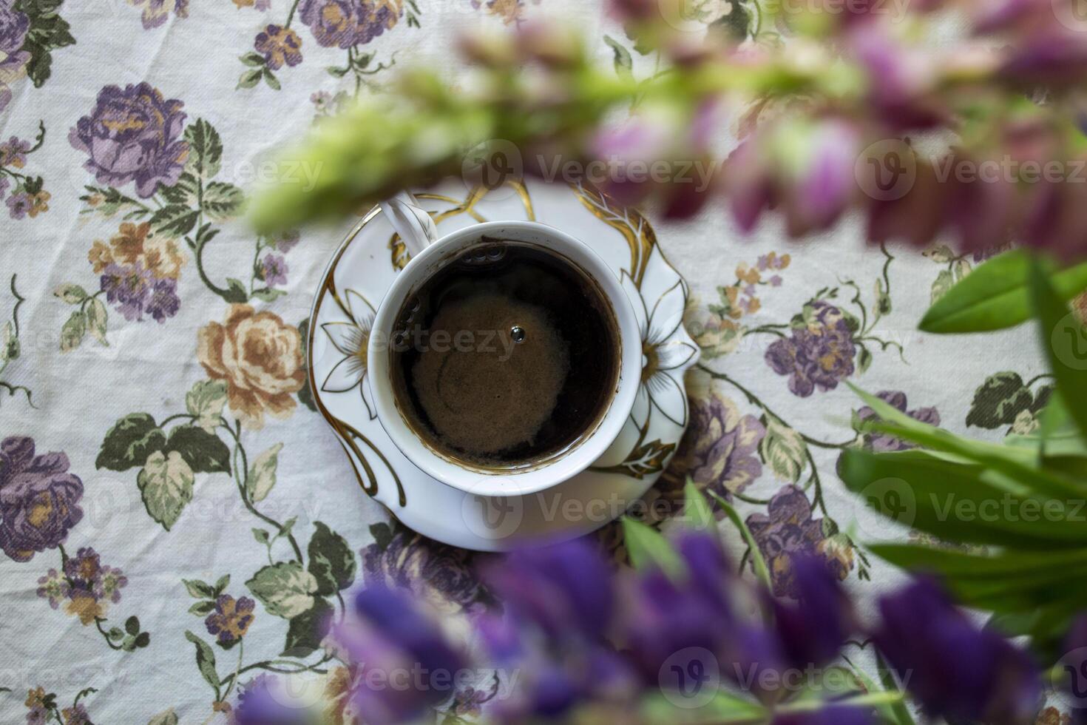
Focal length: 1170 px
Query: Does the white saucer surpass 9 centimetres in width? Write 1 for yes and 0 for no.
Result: 1
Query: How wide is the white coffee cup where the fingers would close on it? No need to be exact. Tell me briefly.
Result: Around 9 centimetres across.
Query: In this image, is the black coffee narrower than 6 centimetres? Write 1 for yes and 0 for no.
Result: 0
